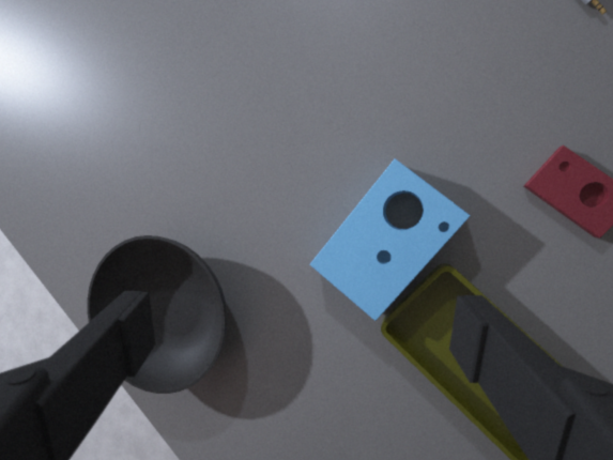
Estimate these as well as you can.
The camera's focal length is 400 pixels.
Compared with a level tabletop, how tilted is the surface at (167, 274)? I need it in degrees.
roughly 4 degrees

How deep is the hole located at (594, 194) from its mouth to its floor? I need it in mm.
roughly 8 millimeters

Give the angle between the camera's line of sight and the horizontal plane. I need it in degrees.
roughly 75 degrees

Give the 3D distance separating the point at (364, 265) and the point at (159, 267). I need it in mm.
roughly 228 millimeters

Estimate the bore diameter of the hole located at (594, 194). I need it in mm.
roughly 20 millimeters

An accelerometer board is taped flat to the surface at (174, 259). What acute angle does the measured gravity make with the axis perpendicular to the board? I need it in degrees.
roughly 33 degrees

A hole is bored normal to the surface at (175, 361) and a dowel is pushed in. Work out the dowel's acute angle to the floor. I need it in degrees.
roughly 53 degrees

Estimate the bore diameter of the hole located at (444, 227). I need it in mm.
roughly 9 millimeters

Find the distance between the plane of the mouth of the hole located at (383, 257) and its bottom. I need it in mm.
roughly 13 millimeters

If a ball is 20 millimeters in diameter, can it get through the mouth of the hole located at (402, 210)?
yep

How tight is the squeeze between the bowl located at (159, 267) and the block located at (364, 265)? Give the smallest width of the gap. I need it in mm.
roughly 90 millimeters

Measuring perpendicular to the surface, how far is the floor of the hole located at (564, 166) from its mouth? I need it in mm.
roughly 3 millimeters

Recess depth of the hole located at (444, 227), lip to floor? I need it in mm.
roughly 9 millimeters

